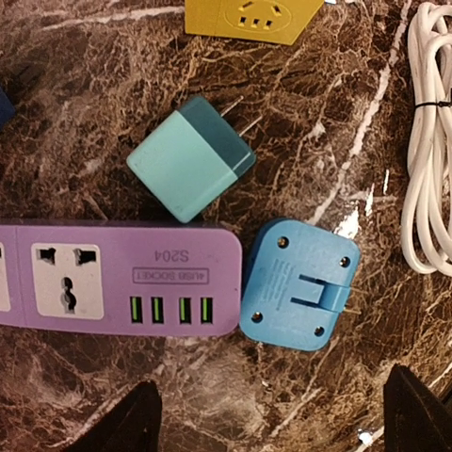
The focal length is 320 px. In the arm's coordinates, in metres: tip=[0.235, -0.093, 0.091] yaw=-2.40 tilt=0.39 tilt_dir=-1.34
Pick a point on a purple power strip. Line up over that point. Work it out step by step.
Purple power strip: pixel (107, 278)
Where the gripper would land: (232, 326)
Offset right in the picture ≈ -0.056 m
Offset up in the picture ≈ 0.031 m
Picture right, in the arm's axes = (cos(yaw), sin(yaw)) = (cos(-2.40), sin(-2.40)) = (-0.737, -0.675)
Picture up, in the arm's axes = (-sin(yaw), cos(yaw)) = (0.675, -0.737)
Move = offset right × picture right + offset up × picture up = -0.056 × (-0.737, -0.675) + 0.031 × (0.675, -0.737) = (0.062, 0.015) m
New position = tip + move = (0.235, -0.093) + (0.062, 0.015) = (0.297, -0.078) m
Distance to move = √(0.062² + 0.015²) = 0.064 m
Lined up before moving (within 0.02 m)? 0.064 ≥ 0.02, so no
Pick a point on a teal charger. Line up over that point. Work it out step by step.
Teal charger: pixel (194, 155)
Where the gripper would land: (232, 326)
Offset right in the picture ≈ -0.016 m
Offset up in the picture ≈ 0.081 m
Picture right, in the arm's axes = (cos(yaw), sin(yaw)) = (cos(-2.40), sin(-2.40)) = (-0.737, -0.675)
Picture up, in the arm's axes = (-sin(yaw), cos(yaw)) = (0.675, -0.737)
Move = offset right × picture right + offset up × picture up = -0.016 × (-0.737, -0.675) + 0.081 × (0.675, -0.737) = (0.066, -0.049) m
New position = tip + move = (0.235, -0.093) + (0.066, -0.049) = (0.301, -0.142) m
Distance to move = √(0.066² + (-0.049)²) = 0.082 m
Lined up before moving (within 0.02 m)? 0.082 ≥ 0.02, so no
